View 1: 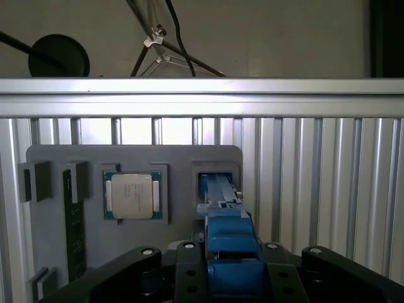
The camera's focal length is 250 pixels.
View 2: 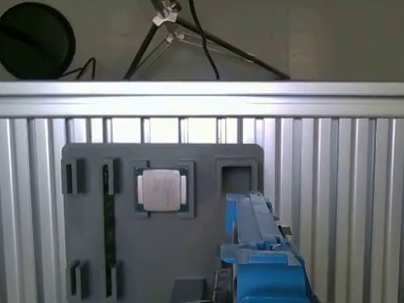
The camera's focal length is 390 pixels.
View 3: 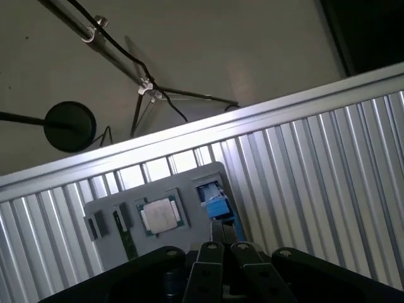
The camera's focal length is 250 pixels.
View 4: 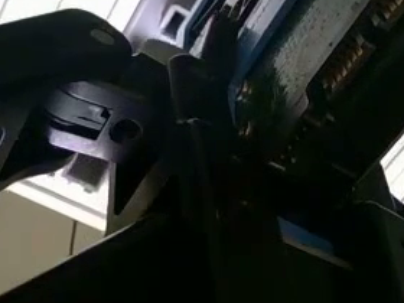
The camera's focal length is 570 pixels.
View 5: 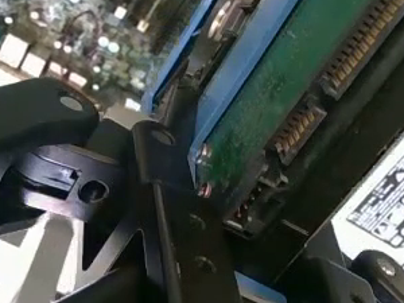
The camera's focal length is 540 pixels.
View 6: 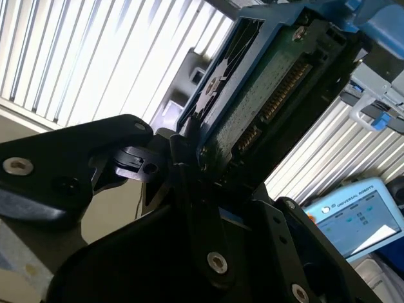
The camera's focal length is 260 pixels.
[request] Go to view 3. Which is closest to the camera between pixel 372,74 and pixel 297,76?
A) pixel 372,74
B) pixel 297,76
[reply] A) pixel 372,74
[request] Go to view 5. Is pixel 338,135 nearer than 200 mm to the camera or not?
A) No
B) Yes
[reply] B) Yes
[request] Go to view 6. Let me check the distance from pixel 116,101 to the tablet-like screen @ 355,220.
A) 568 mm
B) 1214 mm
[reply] A) 568 mm
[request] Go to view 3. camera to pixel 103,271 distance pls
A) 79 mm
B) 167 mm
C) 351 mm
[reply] C) 351 mm
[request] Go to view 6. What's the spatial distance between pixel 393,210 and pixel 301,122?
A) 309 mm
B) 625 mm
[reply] B) 625 mm
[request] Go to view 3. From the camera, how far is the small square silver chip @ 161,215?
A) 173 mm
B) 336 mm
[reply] B) 336 mm
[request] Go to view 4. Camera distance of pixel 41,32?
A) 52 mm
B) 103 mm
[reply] B) 103 mm
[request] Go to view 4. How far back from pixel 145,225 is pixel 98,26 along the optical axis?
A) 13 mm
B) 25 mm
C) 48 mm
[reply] B) 25 mm
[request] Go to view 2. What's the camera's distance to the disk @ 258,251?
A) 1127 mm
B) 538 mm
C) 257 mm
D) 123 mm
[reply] D) 123 mm
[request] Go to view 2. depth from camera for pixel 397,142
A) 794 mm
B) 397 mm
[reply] B) 397 mm
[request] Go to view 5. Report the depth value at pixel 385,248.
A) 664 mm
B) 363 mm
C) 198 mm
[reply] B) 363 mm
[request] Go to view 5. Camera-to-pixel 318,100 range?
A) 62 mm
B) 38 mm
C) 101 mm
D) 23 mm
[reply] C) 101 mm
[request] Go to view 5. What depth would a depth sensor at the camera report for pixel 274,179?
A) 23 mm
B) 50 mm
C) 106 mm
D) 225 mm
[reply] C) 106 mm
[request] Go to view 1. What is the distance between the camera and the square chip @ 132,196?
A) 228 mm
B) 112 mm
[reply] A) 228 mm
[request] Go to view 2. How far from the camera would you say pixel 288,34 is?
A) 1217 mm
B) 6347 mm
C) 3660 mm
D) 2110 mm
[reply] A) 1217 mm
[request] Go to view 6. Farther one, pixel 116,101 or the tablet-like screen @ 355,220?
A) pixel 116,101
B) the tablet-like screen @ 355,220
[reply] B) the tablet-like screen @ 355,220
